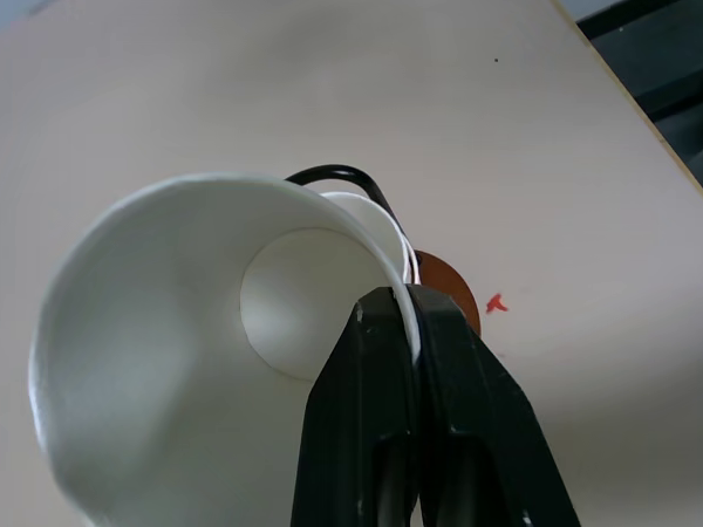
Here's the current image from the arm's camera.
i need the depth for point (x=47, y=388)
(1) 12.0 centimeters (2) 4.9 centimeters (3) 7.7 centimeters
3

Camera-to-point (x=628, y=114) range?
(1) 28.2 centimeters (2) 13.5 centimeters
1

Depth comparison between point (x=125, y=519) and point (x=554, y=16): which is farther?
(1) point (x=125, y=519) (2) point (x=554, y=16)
2

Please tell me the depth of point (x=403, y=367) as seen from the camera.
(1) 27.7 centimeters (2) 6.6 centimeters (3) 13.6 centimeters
2

